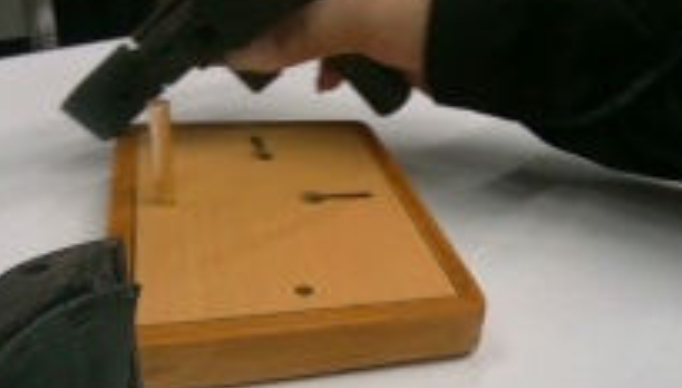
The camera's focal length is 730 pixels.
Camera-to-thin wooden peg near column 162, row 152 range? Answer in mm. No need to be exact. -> 300 millimeters.
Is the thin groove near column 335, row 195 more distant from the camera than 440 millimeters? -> No.
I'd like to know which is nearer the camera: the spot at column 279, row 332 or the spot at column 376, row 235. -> The spot at column 279, row 332.
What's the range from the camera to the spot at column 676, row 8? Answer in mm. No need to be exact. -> 289 millimeters.
